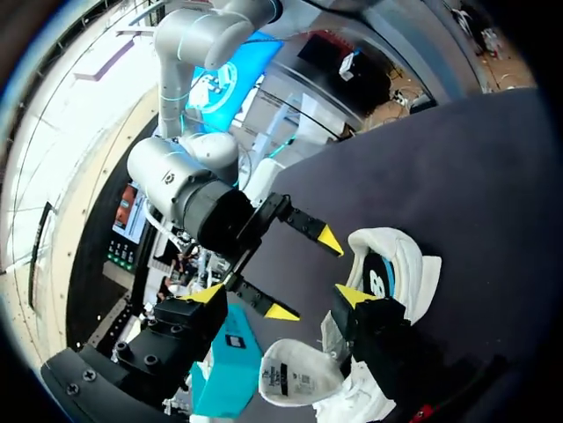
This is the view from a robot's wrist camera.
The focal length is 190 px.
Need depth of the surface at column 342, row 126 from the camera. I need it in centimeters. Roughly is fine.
179 cm
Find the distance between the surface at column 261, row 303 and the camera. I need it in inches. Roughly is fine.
8 in
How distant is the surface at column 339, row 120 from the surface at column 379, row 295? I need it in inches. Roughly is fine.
80 in
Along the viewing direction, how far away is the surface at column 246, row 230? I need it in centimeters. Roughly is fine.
22 cm
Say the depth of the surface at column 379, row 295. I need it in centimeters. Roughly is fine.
16 cm
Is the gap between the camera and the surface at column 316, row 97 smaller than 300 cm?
yes
